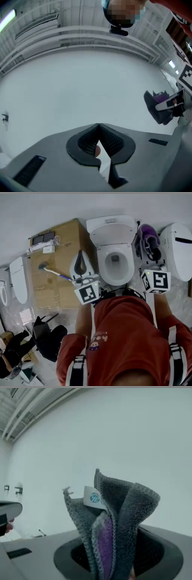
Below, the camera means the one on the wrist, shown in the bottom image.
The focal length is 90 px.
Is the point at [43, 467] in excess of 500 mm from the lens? Yes
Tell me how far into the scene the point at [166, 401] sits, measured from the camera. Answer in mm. Roughly 441 mm.
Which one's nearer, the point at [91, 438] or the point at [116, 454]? The closer one is the point at [116, 454].
